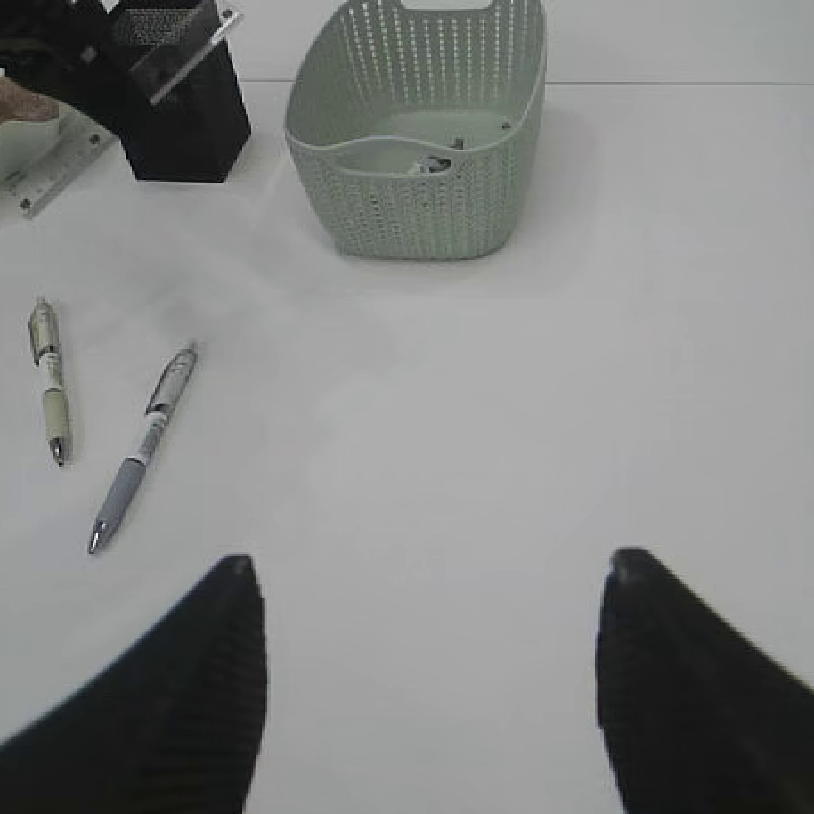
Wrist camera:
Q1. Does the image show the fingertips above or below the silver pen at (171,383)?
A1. below

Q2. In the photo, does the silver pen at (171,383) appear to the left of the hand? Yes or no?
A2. yes

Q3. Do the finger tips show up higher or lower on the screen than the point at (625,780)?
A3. higher

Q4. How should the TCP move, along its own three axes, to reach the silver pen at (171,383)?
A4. 14.2 cm to the left; 13.3 cm down; 37.2 cm forward

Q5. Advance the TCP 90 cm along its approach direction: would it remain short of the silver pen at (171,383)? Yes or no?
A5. no

